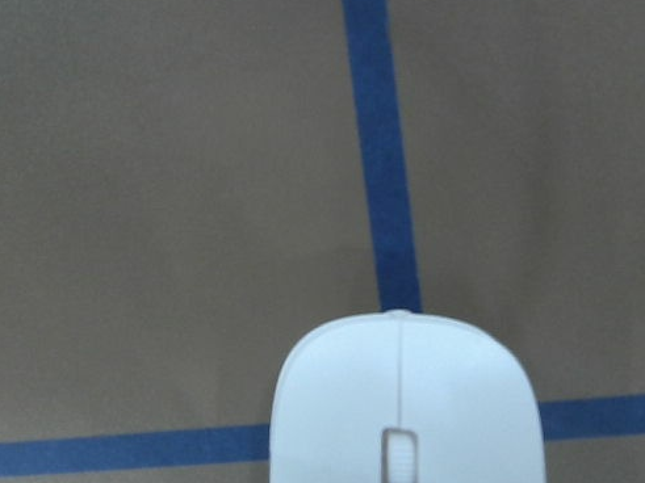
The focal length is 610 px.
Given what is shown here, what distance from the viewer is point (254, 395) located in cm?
15.6

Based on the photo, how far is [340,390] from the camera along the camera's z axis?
0.388 ft

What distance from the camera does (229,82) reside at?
147 millimetres

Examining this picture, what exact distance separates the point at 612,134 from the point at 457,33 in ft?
0.14

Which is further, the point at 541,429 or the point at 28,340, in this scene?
the point at 28,340

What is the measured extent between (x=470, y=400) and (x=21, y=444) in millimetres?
123

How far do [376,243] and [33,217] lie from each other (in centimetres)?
8.9

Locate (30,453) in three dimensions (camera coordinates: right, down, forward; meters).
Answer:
(-0.078, 0.057, 0.167)

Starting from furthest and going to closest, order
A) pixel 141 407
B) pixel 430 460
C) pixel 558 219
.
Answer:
pixel 141 407 → pixel 558 219 → pixel 430 460

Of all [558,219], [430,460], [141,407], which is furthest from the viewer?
[141,407]

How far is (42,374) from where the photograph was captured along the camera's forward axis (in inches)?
6.55

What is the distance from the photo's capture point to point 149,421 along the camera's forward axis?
0.534 feet

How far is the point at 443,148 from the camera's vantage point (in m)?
0.14

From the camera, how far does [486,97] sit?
0.453ft

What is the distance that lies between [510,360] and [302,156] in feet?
0.22

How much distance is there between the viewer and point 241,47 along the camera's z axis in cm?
14.5

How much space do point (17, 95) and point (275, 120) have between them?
6.6cm

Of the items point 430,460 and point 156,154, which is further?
point 156,154

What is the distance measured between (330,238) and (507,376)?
53 mm

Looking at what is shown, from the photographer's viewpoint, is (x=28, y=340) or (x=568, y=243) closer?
(x=568, y=243)

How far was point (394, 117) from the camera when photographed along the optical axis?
0.466 feet

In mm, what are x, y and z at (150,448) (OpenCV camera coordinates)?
(-45, 54, 162)

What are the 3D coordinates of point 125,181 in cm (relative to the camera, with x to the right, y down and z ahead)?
(-4.9, -1.5, 15.5)
